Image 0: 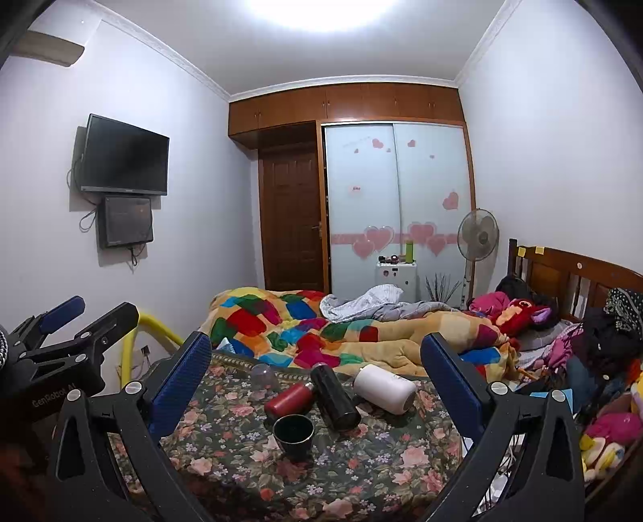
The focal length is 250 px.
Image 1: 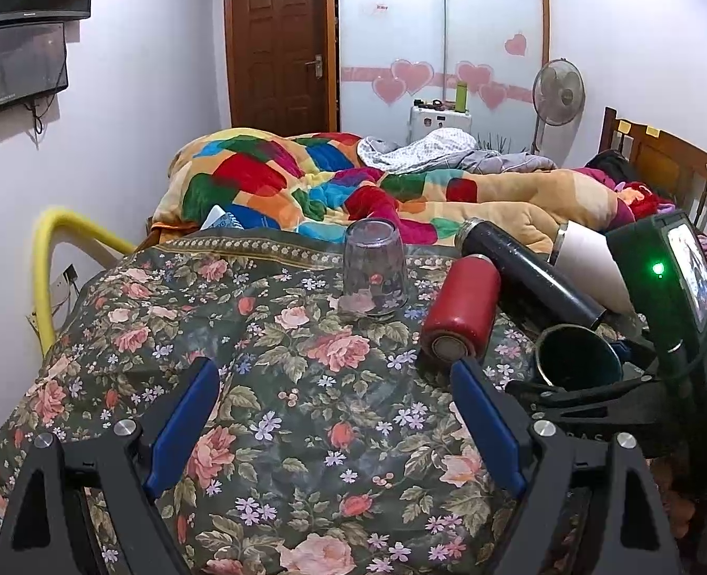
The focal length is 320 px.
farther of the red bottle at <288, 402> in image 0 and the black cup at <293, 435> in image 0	The red bottle
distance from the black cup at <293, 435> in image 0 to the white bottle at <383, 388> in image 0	21 cm
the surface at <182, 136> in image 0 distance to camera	165 cm
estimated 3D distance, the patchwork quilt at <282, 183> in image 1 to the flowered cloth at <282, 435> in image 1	63 cm
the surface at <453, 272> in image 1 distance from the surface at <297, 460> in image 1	22 cm
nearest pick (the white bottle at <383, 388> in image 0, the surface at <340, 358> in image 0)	The white bottle at <383, 388> in image 0
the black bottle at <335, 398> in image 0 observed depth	48 cm
